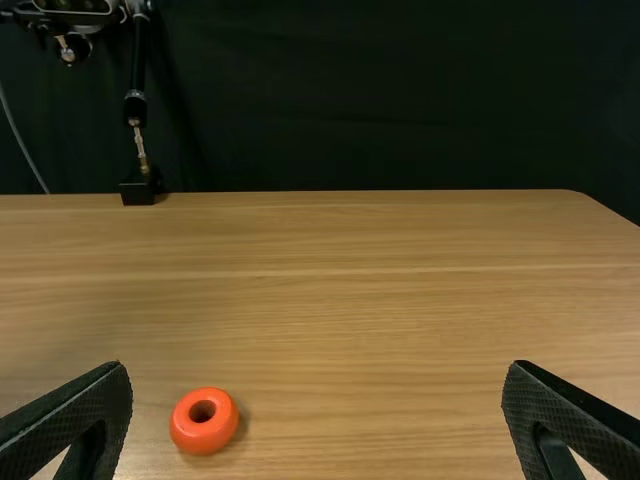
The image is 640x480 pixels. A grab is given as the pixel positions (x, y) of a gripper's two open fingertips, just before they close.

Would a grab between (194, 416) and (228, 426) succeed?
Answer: No

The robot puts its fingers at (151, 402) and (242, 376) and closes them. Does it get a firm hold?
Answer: No

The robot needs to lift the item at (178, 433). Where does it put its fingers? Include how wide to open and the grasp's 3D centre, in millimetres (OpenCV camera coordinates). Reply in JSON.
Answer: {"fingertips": [[155, 445], [255, 411]], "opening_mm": 65, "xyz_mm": [-71, 124, 256]}

